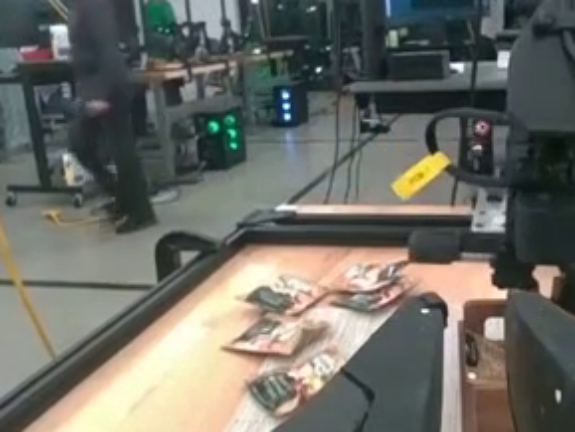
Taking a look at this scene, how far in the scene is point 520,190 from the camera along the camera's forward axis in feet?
1.203

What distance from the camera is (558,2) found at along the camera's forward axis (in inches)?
12.61

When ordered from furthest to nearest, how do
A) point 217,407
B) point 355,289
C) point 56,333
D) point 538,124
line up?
1. point 56,333
2. point 355,289
3. point 217,407
4. point 538,124

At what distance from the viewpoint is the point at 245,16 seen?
586.2 centimetres

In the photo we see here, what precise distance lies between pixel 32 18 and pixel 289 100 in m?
2.196

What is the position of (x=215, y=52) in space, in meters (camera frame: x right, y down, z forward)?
(-0.588, -1.411, 5.713)

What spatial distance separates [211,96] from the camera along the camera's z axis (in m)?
5.752

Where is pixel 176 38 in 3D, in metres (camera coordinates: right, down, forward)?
(-0.875, -1.446, 5.445)

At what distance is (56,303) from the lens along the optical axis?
311.3 centimetres

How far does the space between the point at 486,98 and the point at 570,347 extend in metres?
1.182

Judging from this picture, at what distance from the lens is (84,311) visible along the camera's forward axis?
2994 mm

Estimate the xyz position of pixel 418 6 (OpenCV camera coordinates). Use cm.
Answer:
(28.0, -44.5, 133.1)

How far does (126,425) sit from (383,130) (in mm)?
1010

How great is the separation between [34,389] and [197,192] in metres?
4.417

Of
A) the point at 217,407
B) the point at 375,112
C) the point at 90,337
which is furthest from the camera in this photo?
the point at 375,112

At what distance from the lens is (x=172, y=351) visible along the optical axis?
22.76 inches

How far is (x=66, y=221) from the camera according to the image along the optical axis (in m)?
4.491

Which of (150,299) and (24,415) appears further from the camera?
(150,299)

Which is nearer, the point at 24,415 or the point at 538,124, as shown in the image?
the point at 538,124

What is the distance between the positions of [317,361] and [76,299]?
2.812m

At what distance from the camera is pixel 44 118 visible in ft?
16.329

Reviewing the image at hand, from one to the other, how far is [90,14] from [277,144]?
2.051 metres

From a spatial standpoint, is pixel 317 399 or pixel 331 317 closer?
pixel 317 399
